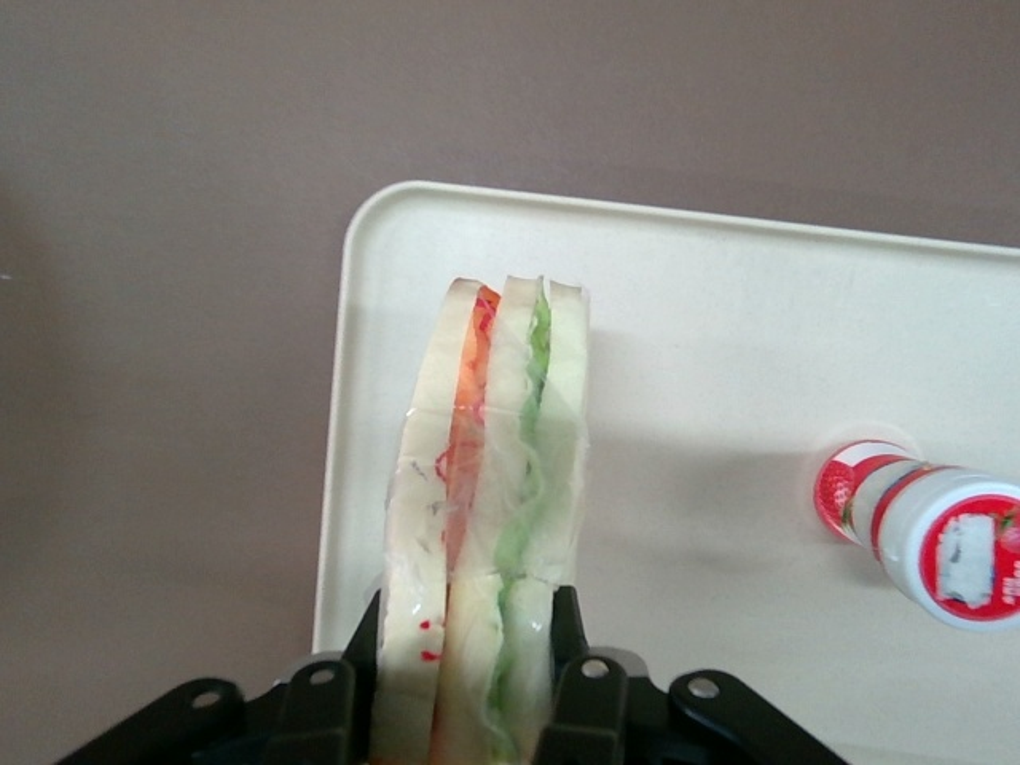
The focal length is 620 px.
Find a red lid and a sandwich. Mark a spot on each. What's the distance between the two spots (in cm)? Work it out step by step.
Red lid: pixel (931, 537), depth: about 20.8 cm
Sandwich: pixel (486, 510), depth: about 15.5 cm
Difference across the image: about 14.9 cm
Depth difference = 20.8 - 15.5 = 5.3 cm
Total distance = sqrt(difference across the image^2 + depth difference^2) = sqrt(14.9^2 + 5.3^2) = 15.8 cm
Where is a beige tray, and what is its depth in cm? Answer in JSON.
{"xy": [717, 353], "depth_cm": 28.2}
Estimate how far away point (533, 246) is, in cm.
28.1
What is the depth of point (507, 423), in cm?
16.6
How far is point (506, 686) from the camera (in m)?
0.142
